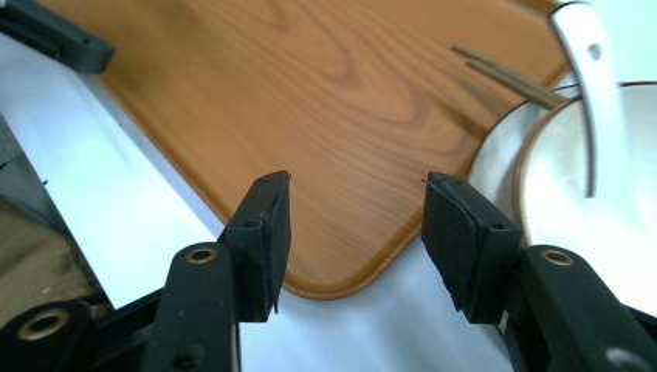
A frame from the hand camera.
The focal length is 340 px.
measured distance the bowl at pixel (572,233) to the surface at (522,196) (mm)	32
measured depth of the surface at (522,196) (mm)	105
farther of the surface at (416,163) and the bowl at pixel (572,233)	surface at (416,163)
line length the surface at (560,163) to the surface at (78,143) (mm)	254
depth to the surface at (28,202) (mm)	230
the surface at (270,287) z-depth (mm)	78
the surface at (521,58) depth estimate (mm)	226
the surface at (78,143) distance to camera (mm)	207
